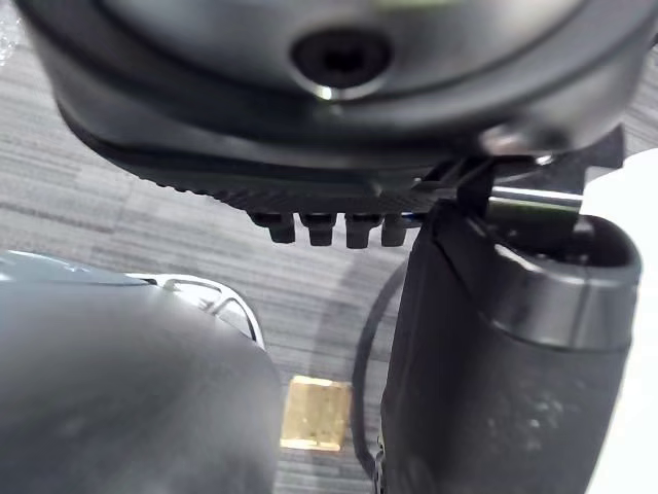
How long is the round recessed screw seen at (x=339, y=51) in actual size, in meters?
approx. 0.013 m
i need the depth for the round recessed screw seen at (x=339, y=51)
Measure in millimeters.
approx. 40 mm
